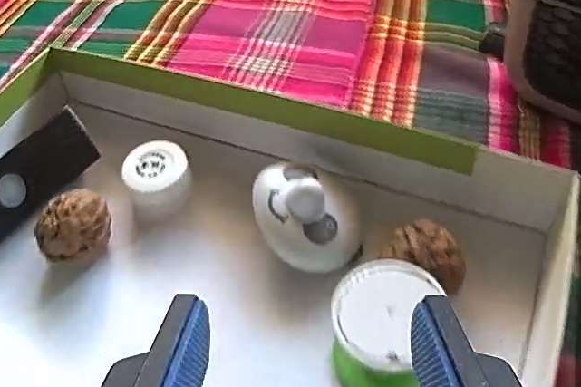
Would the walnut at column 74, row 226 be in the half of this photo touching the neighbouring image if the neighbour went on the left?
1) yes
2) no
1
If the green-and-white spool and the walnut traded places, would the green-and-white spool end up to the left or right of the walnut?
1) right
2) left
2
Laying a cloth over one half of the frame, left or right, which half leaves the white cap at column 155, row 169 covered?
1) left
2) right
1
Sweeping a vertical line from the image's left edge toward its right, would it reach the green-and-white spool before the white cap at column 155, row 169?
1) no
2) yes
1
